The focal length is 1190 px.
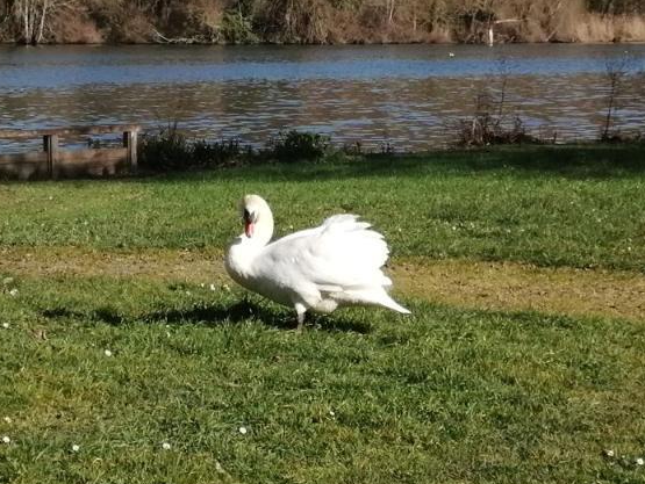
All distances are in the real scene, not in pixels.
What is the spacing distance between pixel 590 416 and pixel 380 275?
209 cm

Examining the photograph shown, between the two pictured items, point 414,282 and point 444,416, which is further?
point 414,282

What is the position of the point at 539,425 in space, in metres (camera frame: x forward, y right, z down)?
(7.05, 1.27, 1.07)

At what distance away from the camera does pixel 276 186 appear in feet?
63.5

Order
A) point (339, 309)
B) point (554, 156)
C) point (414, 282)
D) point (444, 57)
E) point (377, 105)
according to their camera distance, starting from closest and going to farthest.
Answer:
point (339, 309)
point (414, 282)
point (554, 156)
point (377, 105)
point (444, 57)

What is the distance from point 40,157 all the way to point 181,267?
13.1m

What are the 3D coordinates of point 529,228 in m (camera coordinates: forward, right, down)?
(14.79, 2.56, -0.18)

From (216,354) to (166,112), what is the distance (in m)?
35.5

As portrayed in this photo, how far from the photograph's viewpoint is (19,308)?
10.0 metres

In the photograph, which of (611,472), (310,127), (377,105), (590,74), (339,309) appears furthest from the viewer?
(590,74)

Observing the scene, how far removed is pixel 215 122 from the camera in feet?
130

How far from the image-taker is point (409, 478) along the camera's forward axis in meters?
6.14

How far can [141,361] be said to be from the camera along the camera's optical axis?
827 cm

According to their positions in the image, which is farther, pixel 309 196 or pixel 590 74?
pixel 590 74

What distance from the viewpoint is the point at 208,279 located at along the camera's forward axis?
471 inches

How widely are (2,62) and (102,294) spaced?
6029 cm

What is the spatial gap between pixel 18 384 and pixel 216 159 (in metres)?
18.6

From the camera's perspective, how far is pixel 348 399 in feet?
24.2

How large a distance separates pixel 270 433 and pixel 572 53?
75.3m

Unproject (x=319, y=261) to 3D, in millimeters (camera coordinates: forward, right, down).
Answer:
(8494, -26, 138)

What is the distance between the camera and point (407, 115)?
41686 millimetres

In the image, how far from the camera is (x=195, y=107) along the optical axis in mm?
44992

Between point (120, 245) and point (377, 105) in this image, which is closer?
point (120, 245)
